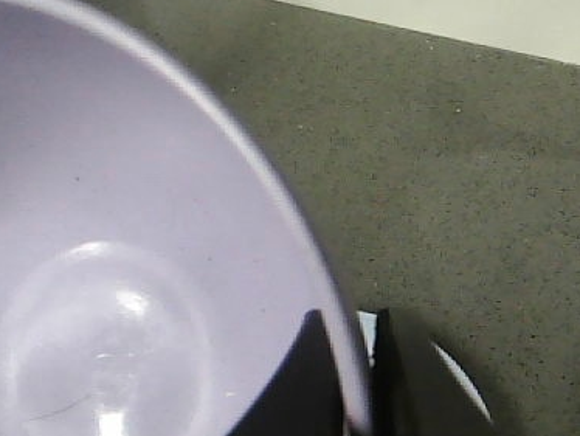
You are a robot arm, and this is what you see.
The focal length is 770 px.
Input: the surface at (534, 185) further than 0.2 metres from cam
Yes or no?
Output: yes
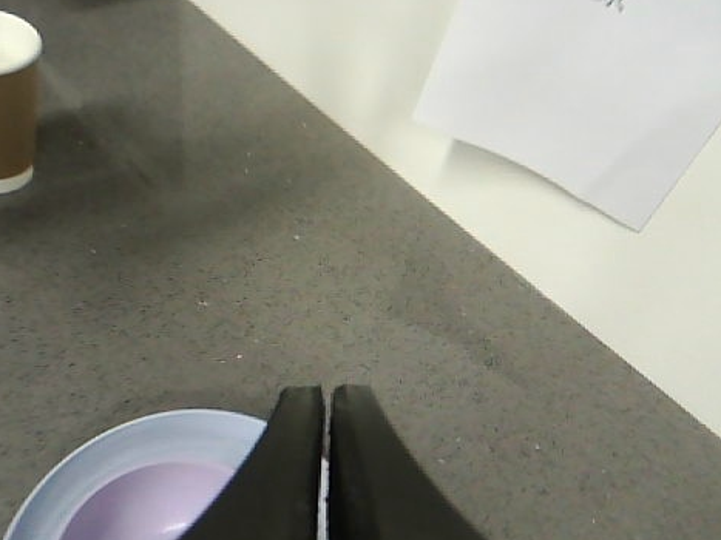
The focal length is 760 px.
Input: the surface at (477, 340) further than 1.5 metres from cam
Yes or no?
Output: no
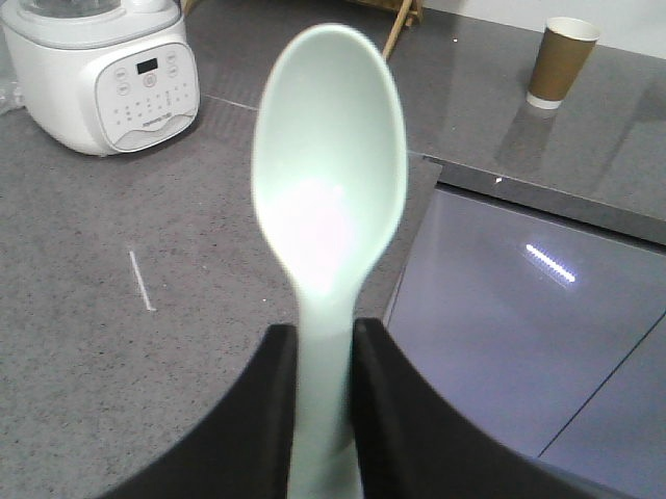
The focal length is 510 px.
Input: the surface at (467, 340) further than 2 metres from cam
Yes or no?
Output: no
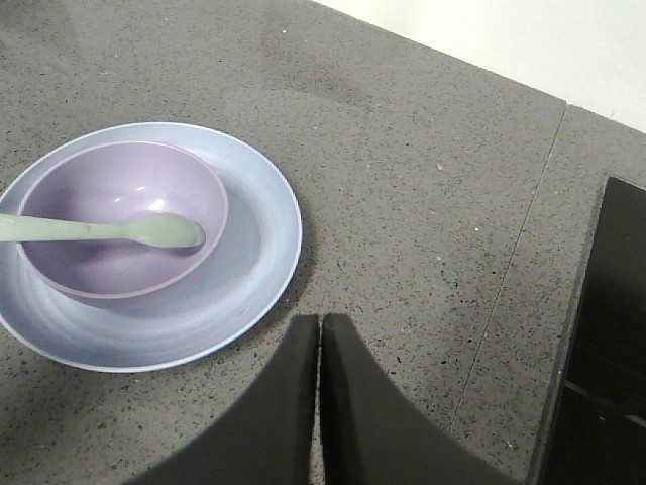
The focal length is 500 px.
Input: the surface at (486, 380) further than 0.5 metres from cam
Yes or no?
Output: no
